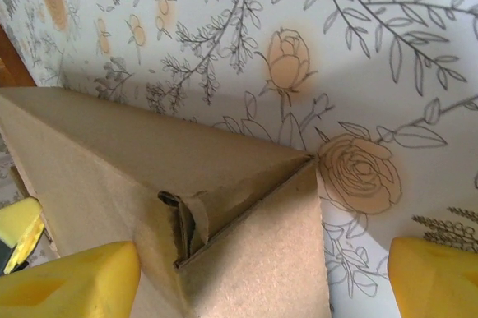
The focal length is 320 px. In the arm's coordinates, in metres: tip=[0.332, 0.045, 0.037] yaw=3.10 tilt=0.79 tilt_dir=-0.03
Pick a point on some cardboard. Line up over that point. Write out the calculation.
Cardboard: at (216, 206)
Going straight down, the gripper lands at: (264, 255)
Error right in the image ≈ -0.002 m
Error up in the image ≈ 0.024 m
Image right, in the arm's axes = (cos(yaw), sin(yaw)) = (cos(3.10), sin(3.10)) = (-0.999, 0.042)
Image up, in the arm's axes = (-sin(yaw), cos(yaw)) = (-0.042, -0.999)
Move = error right × image right + error up × image up = -0.002 × (-0.999, 0.042) + 0.024 × (-0.042, -0.999) = (0.001, -0.024) m
New position = tip + move = (0.332, 0.045) + (0.001, -0.024) = (0.333, 0.021) m
Distance to move = √(0.001² + (-0.024)²) = 0.024 m
Lined up before the move (within 0.02 m)? 0.024 ≥ 0.02, so no
